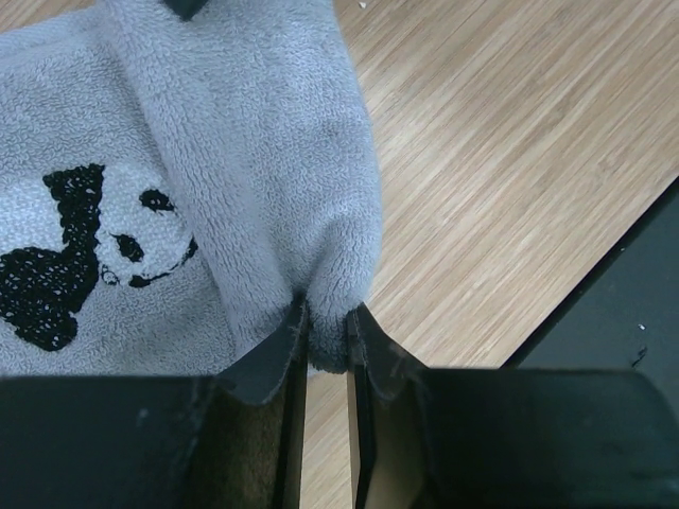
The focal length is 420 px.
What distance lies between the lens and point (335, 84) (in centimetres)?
12.6

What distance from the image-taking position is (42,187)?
117 millimetres

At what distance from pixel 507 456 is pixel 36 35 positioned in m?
0.160

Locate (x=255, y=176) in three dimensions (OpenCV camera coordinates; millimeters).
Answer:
(-26, -25, 128)

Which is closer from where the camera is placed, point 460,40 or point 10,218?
point 10,218

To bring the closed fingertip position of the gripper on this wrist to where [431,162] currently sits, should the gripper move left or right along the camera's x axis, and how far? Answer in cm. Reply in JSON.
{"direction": "right", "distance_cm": 3.8}

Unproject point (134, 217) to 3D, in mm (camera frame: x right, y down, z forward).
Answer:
(-61, -12, 123)

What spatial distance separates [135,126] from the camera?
0.397 feet

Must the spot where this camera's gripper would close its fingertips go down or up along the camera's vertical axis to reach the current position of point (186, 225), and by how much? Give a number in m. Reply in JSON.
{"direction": "up", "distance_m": 0.028}

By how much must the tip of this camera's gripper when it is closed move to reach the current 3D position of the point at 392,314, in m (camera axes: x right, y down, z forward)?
(0.024, 0.005, 0.018)

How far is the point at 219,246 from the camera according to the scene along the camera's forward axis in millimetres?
125

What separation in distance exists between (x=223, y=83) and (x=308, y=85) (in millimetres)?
25

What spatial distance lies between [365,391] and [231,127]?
0.091m

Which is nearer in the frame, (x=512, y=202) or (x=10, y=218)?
(x=10, y=218)

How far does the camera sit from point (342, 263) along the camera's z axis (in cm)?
12.7

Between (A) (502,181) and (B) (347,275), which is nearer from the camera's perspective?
(B) (347,275)

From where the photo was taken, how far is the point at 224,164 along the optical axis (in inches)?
4.90

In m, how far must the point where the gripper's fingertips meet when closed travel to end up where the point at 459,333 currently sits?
0.062

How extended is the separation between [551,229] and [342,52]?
0.376ft

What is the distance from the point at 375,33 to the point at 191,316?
0.117 m

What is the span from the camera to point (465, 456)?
3.1 cm

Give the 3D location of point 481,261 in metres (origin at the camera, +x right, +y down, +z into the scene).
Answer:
(0.058, 0.002, 0.172)

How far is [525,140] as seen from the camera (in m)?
0.168

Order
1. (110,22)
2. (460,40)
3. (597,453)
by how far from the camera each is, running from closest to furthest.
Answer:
(597,453) < (110,22) < (460,40)

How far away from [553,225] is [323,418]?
0.126 metres

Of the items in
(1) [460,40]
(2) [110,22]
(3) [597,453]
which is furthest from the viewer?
(1) [460,40]

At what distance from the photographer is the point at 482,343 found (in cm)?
17.9
